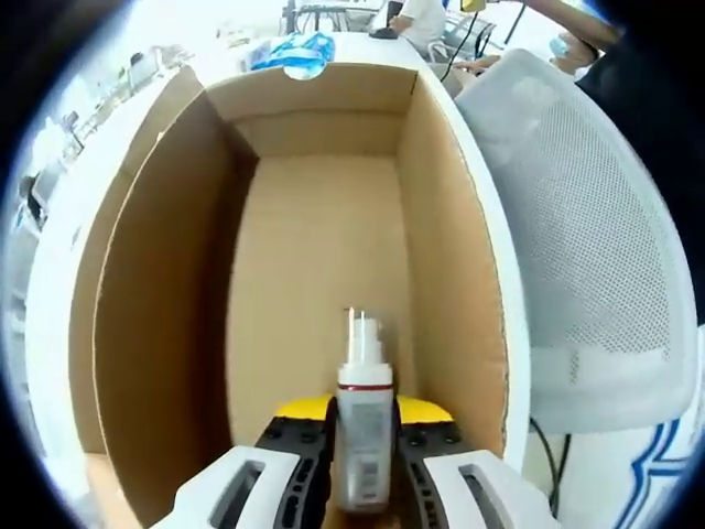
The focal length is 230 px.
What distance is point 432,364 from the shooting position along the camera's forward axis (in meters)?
0.114

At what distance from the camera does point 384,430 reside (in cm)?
9.5

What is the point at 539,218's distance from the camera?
17.6 cm

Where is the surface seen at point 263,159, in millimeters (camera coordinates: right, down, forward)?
(-92, -118, 173)

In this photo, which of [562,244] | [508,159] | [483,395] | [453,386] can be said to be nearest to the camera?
[483,395]

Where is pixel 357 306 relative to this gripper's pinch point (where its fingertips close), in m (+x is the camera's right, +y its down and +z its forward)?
(-0.002, -0.039, 0.024)

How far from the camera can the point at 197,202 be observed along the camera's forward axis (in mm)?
119

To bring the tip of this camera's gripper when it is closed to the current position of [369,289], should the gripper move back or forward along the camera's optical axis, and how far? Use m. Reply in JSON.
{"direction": "forward", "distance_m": 0.029}

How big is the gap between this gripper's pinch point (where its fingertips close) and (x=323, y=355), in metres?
0.029

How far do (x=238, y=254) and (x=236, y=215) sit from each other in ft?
0.114

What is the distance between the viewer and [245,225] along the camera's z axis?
155mm

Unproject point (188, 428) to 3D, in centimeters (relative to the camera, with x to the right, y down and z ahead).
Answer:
(-10.8, 8.4, 9.2)

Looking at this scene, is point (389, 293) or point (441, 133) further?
point (389, 293)

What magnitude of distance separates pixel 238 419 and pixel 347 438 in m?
0.081

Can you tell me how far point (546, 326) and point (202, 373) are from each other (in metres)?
0.274

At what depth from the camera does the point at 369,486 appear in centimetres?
8.2

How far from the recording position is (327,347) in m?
0.140

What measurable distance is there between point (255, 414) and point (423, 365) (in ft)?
0.365

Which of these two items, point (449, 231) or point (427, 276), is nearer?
point (449, 231)

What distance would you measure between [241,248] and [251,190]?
5.4 cm

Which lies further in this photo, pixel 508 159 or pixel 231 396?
pixel 508 159

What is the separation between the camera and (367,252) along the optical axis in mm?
160

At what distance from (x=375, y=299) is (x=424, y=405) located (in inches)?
3.01

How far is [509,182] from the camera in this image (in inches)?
8.07

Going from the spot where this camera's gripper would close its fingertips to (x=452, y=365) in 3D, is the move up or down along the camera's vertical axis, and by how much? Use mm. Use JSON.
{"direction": "up", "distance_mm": 18}

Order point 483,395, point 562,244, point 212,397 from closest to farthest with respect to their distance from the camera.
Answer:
1. point 483,395
2. point 212,397
3. point 562,244

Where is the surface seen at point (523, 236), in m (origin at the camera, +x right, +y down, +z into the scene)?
(0.163, -0.055, 0.194)
